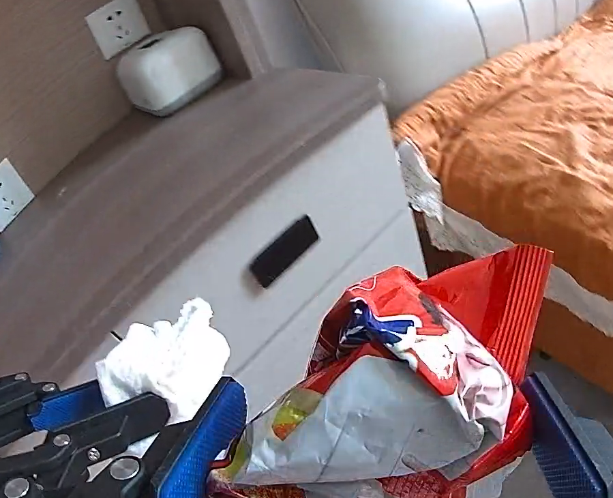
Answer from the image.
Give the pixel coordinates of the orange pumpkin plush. I don't see any orange pumpkin plush in this image.
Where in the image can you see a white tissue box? (168, 70)
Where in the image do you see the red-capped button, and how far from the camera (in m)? I can't find the red-capped button in this picture.
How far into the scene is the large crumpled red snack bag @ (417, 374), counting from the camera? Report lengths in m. about 0.08 meters
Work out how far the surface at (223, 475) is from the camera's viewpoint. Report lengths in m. about 0.09 meters
